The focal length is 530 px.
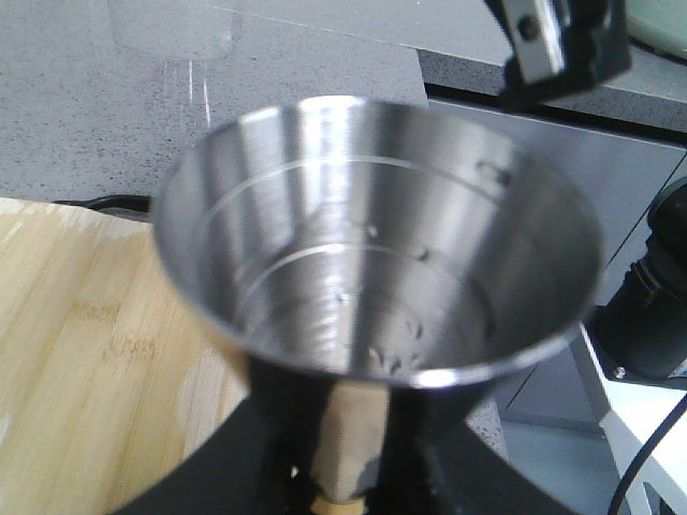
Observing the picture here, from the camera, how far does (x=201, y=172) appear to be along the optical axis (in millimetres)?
82

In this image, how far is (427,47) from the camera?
65.9cm

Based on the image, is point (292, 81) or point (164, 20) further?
point (164, 20)

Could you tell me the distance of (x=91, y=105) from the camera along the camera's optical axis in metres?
0.407

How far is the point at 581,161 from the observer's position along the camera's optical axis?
2.520 ft

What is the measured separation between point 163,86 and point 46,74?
0.290ft

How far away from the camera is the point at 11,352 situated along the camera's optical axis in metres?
0.220

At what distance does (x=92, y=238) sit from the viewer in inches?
10.88

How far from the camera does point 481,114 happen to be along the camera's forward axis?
72.6 centimetres

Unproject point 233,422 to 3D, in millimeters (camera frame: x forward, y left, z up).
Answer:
(75, 16, -26)

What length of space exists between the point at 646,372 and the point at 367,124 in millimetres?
432

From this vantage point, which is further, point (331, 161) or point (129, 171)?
point (129, 171)

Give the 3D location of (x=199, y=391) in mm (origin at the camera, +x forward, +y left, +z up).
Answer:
(223, 61, -65)

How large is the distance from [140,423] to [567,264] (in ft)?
0.602

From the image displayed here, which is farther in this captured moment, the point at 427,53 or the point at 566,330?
the point at 427,53

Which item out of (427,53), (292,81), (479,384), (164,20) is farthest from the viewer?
(427,53)

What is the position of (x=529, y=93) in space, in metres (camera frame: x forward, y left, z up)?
(0.109, -0.038, 0.029)

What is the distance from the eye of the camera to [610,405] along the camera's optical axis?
1.376 ft

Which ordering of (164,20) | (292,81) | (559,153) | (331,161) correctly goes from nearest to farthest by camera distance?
(331,161) → (292,81) → (164,20) → (559,153)

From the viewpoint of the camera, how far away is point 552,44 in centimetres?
10.6

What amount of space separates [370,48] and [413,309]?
0.554 metres

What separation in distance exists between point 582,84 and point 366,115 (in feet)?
0.137

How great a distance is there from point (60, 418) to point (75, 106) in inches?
10.84
